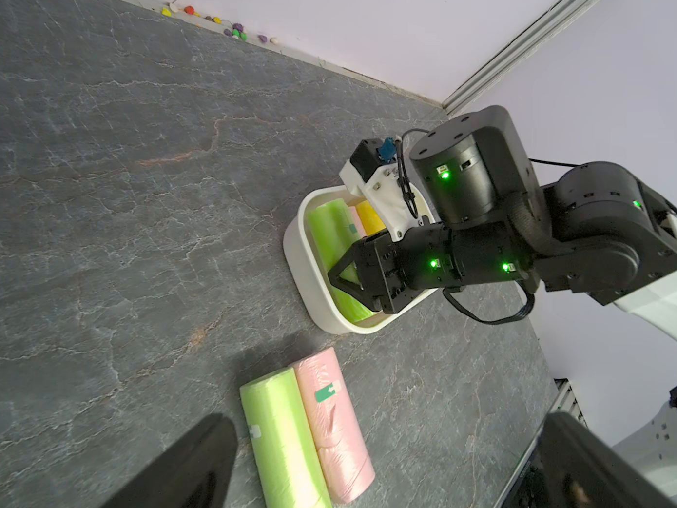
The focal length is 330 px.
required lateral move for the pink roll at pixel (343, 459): Left
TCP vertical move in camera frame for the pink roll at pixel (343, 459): Down
